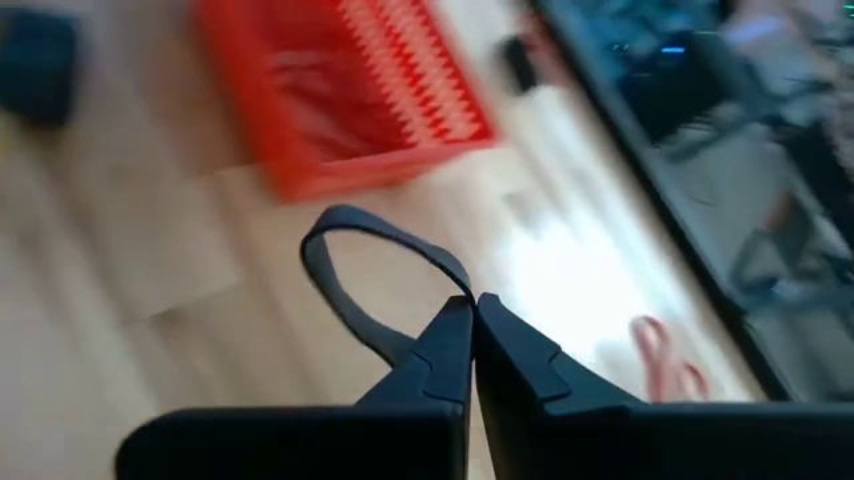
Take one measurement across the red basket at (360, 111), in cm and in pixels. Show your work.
Physical span ≈ 11.4 cm
Edge pixels: (238, 115), (441, 33)
Apparent span = √((441 − 238)² + (115 − 33)²) = 219 px
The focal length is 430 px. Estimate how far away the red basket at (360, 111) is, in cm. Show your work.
Distance = focal length × physical span ÷ apparent span = 430 × 11.4 ÷ 219 = 22.4 cm
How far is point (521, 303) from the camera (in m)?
0.266
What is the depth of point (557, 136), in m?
0.368
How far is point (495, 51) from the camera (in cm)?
36.7
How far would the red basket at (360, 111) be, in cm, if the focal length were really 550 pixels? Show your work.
Distance = focal length × physical span ÷ apparent span = 550 × 11.4 ÷ 219 = 28.6 cm
